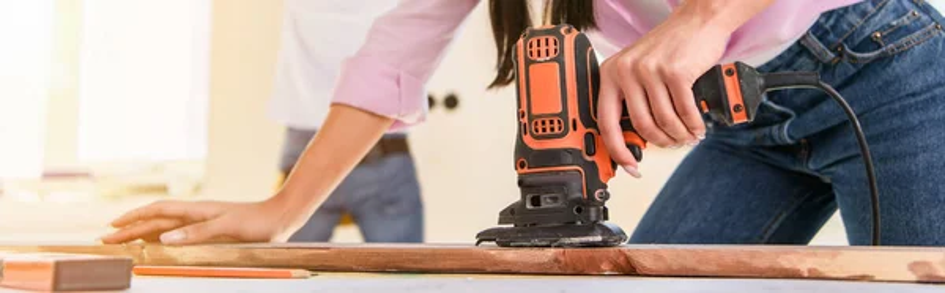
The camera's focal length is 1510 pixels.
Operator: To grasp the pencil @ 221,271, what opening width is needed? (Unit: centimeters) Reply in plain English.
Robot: Edge to edge, the pencil @ 221,271 spans 0.6cm.
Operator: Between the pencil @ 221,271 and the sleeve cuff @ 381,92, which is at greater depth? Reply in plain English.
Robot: In this photo, of the pencil @ 221,271 and the sleeve cuff @ 381,92, the more distant one is the sleeve cuff.
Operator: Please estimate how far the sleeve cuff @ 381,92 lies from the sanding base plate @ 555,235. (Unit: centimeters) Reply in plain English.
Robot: Measured point to point, the sleeve cuff @ 381,92 and the sanding base plate @ 555,235 are 38.0cm apart.
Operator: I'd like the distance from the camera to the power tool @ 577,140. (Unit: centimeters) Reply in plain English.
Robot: Relative to the camera, the power tool @ 577,140 sits at a depth of 128.6cm.
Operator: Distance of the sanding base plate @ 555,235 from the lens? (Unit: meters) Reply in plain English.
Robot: The camera sees the sanding base plate @ 555,235 at a depth of 1.284m.
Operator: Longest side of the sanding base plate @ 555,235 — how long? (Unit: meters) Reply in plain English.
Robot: Measured along its longest side, the sanding base plate @ 555,235 is about 0.127m.
